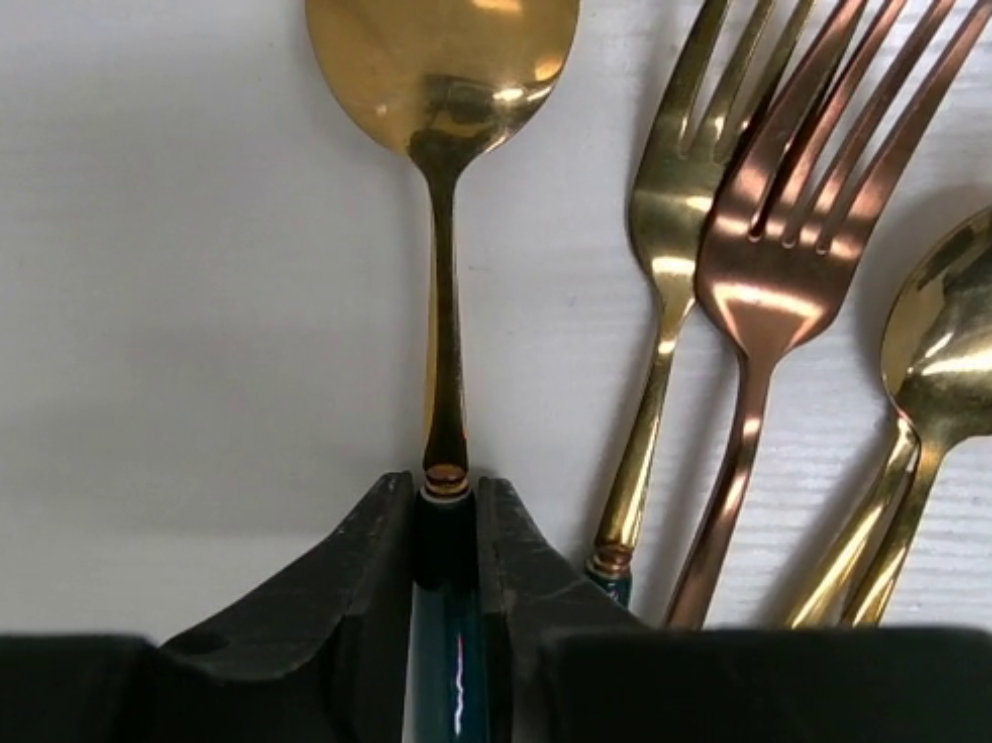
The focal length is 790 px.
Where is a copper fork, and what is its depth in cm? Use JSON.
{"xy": [784, 243], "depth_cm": 13.0}
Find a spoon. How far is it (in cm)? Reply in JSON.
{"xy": [439, 11], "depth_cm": 11.6}
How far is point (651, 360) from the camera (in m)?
0.14
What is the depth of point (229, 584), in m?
0.16
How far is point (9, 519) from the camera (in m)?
0.16
